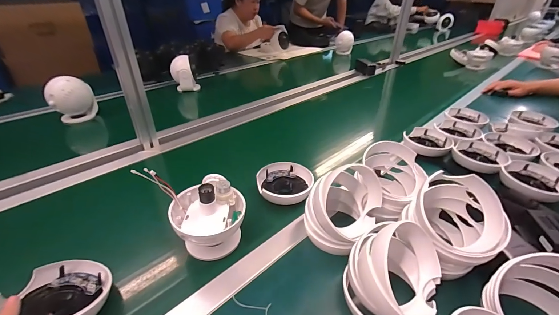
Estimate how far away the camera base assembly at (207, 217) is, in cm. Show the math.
Edges: (190, 186), (233, 251)
Real span ≈ 12.8 cm
Span in the image = √((233 − 190)² + (251 − 186)²) = 78 px
Focal length ≈ 270 px
Distance from the camera = focal length × real span / span in the image = 270 × 12.8 / 78 = 44.3 cm
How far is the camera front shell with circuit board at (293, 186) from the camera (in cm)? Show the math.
Edges: (256, 182), (314, 182)
Real span ≈ 12.2 cm
Span in the image = 314 − 256 = 58 px
Distance from the camera = focal length × real span / span in the image = 270 × 12.2 / 58 = 56.8 cm
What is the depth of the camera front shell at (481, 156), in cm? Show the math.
Edges: (453, 146), (505, 165)
Real span ≈ 13.5 cm
Span in the image = √((505 − 453)² + (165 − 146)²) = 55 px
Distance from the camera = focal length × real span / span in the image = 270 × 13.5 / 55 = 66.3 cm
